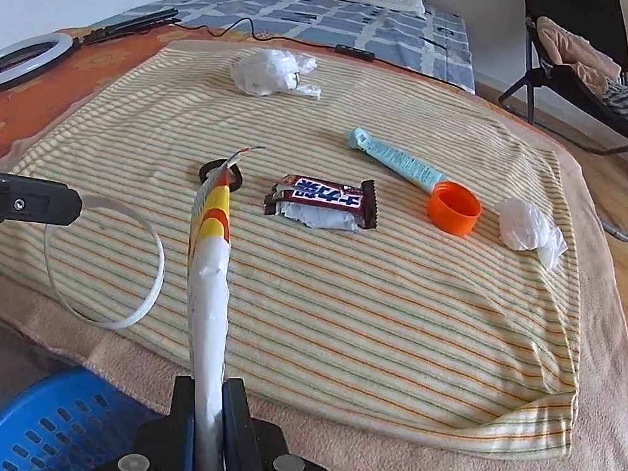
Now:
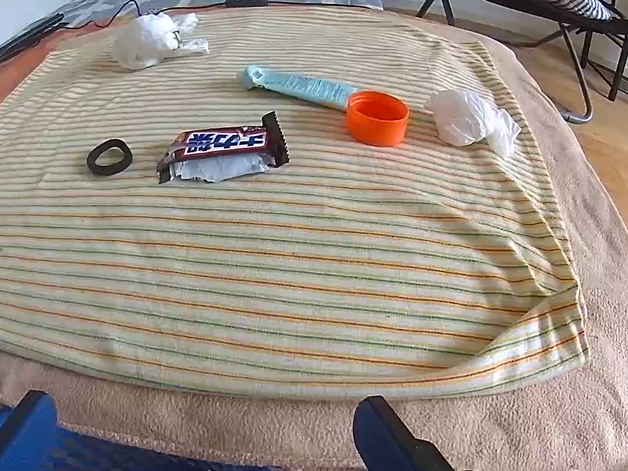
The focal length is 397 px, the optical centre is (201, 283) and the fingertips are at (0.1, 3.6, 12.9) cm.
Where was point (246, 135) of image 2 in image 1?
[346, 194]
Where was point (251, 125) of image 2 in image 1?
[351, 185]
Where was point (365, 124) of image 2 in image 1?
[443, 212]
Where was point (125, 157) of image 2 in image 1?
[236, 180]
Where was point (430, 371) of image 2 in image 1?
[447, 427]
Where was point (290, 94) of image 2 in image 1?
[386, 164]
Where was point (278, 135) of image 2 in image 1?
[372, 202]
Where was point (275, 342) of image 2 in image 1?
[337, 375]
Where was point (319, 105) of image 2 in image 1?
[408, 181]
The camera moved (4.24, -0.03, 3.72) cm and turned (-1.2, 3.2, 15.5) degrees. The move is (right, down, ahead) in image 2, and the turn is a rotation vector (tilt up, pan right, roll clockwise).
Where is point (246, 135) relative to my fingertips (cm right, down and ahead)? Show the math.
In image 1: (346, 194)
Lens distortion: too large to triangulate
Depth: about 25.1 cm
Right of the camera: about 3.0 cm
Down from the camera: about -9.9 cm
Offset = (right, down, depth) - fingertips = (3.0, -9.9, 25.1) - (0.1, 3.6, 12.9) = (2.9, -13.5, 12.2) cm
Would the fingertips close on that exact spot? no
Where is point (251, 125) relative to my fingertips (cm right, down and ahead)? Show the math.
In image 1: (351, 185)
Lens distortion: too large to triangulate
Depth: about 27.9 cm
Right of the camera: about 3.7 cm
Down from the camera: about -11.8 cm
Offset = (right, down, depth) - fingertips = (3.7, -11.8, 27.9) - (0.1, 3.6, 12.9) = (3.6, -15.4, 15.0) cm
Would the fingertips close on that exact spot? no
